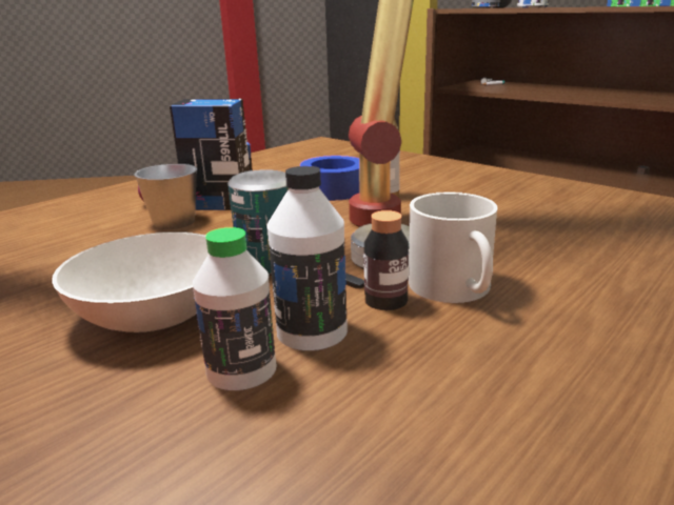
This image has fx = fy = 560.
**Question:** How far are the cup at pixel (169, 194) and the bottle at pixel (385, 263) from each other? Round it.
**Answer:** 38 cm.

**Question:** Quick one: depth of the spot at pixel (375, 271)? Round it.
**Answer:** 56 cm.

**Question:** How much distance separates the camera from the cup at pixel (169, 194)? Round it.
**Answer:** 79 cm.

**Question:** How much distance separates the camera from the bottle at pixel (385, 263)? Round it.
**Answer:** 55 cm.

